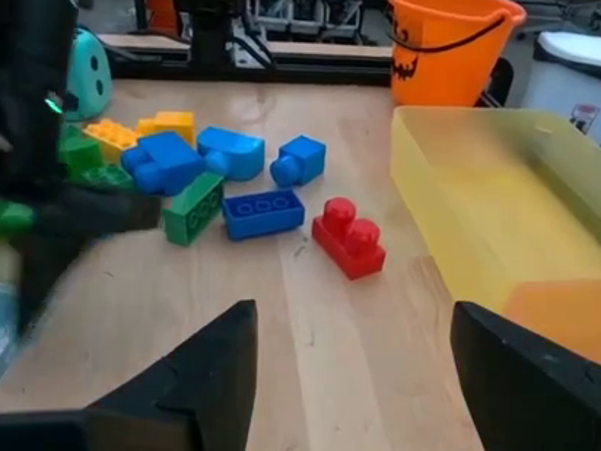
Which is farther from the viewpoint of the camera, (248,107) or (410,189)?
(248,107)

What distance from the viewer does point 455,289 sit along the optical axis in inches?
13.59

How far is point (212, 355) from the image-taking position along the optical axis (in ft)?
0.251

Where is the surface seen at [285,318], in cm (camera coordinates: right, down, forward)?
(-1.0, 6.5, 32.8)

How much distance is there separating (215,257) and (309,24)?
196.5cm

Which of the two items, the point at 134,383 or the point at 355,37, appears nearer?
the point at 134,383

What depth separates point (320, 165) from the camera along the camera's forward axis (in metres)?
0.467

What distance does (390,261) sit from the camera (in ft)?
1.256

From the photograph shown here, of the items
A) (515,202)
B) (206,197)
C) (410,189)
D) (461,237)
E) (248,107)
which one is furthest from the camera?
(248,107)

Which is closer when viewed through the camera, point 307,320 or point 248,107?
point 307,320

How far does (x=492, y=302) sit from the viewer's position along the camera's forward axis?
0.967ft

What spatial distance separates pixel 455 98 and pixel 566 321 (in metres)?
0.359

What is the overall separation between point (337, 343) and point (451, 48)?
378 mm

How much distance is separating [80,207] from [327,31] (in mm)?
2095

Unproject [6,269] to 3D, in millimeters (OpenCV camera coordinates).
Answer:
(-211, 32, 342)

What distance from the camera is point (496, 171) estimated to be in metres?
0.504

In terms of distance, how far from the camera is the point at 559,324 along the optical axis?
0.306 m

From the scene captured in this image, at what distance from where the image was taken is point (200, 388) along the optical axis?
66 millimetres

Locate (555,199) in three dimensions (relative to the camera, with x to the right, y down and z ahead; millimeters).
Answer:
(257, -26, 467)

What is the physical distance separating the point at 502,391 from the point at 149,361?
0.256 meters

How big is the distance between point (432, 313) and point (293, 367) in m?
0.113

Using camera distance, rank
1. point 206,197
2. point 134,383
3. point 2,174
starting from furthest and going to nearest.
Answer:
point 206,197, point 2,174, point 134,383

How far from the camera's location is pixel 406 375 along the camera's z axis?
298mm
